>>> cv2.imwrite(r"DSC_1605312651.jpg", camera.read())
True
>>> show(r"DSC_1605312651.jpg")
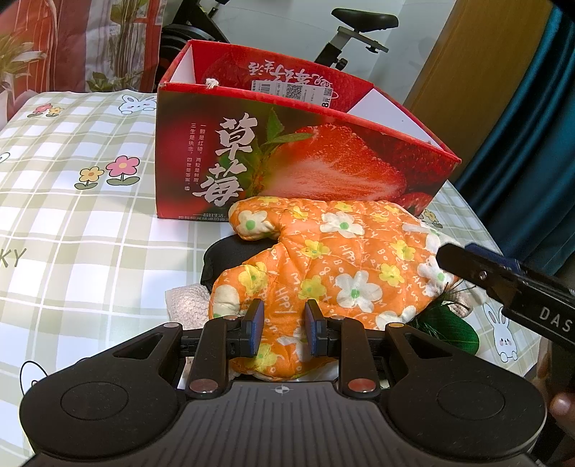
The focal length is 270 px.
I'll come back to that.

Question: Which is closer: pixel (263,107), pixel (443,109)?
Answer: Pixel (263,107)

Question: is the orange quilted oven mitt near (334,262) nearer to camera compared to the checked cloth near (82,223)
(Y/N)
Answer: Y

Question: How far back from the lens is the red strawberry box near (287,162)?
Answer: 21.4cm

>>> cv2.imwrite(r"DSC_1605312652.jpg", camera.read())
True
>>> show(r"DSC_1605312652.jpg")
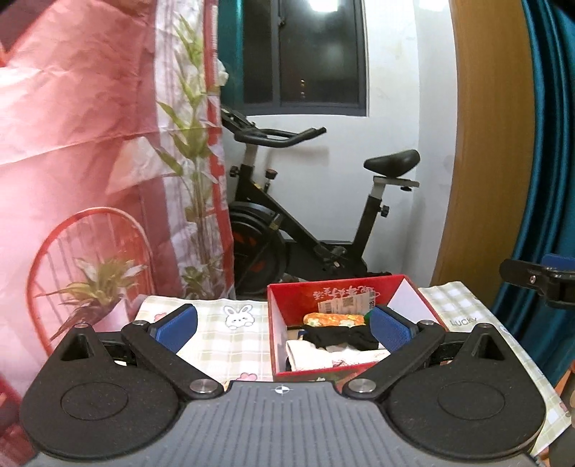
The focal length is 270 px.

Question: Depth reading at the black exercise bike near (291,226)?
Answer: 125.7cm

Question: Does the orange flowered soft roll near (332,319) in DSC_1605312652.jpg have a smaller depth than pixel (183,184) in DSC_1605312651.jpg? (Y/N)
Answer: N

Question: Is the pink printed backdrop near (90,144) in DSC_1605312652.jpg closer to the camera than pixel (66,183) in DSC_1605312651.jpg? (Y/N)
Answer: N

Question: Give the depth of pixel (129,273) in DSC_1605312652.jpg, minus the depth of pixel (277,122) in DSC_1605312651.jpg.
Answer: 44.1cm

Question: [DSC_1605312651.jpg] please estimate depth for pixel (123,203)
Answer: 23.1cm

